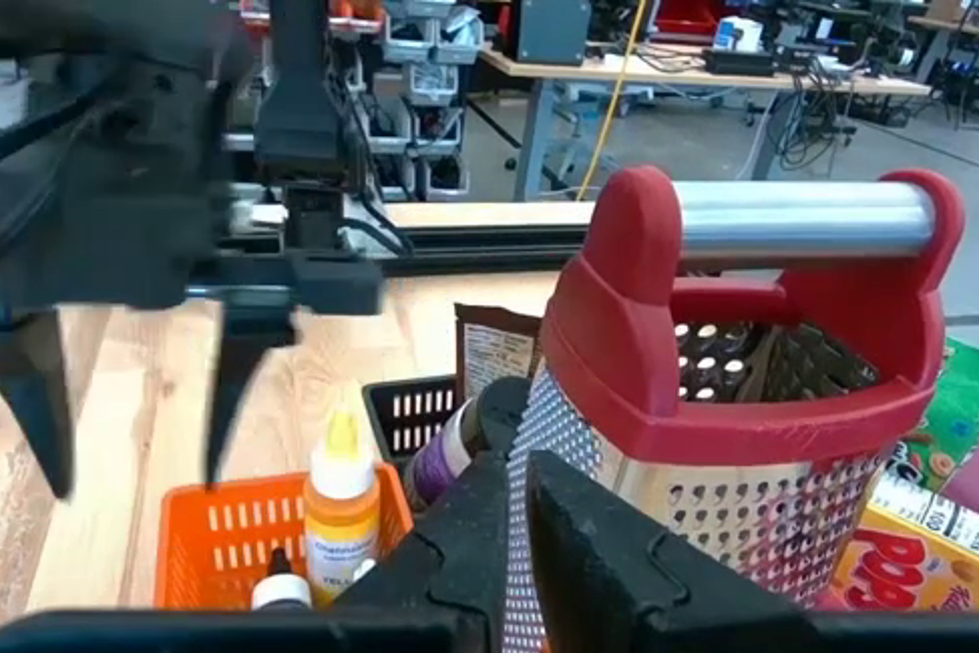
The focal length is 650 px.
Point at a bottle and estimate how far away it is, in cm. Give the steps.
Location: (340, 491)
Edge pixels: (304, 507), (378, 507)
Size in the image = 378 - 304 = 74 px
Real size ≈ 3.3 cm
Depth = focal length × real size / size in the image = 650 × 3.3 / 74 = 29.0 cm
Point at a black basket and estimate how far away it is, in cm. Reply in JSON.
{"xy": [413, 404], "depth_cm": 40.6}
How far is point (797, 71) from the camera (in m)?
2.41
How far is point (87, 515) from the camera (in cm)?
36.2
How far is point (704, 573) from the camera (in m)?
0.06
